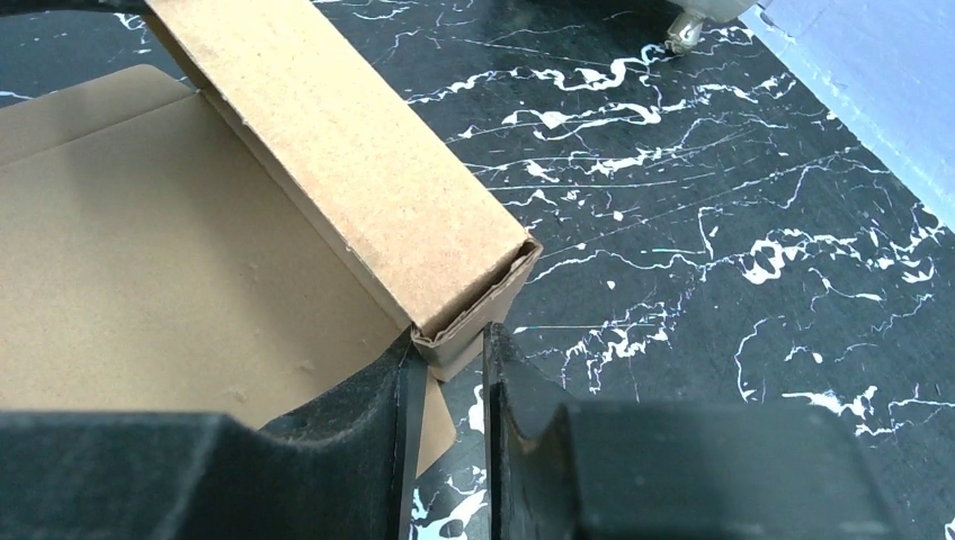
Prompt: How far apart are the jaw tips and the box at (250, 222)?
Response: 0.133 m

